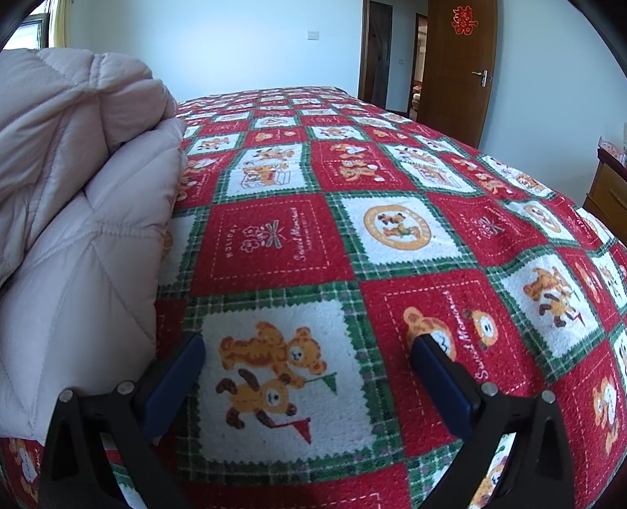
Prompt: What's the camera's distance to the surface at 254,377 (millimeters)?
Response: 98

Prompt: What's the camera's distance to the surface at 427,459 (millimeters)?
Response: 69

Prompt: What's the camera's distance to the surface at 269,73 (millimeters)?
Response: 1689

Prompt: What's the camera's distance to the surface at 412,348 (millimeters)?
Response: 103

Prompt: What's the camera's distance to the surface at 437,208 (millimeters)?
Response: 201

